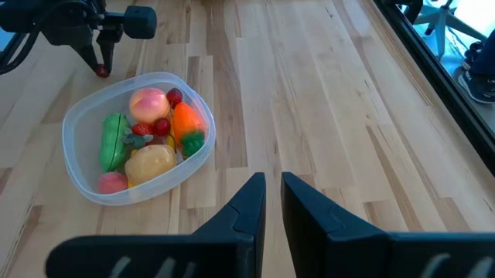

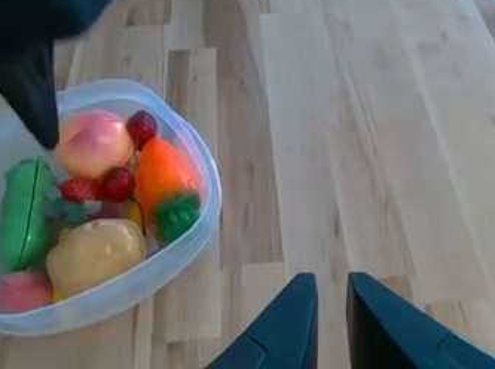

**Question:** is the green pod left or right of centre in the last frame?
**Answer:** Left

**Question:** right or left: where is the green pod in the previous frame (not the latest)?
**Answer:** Left

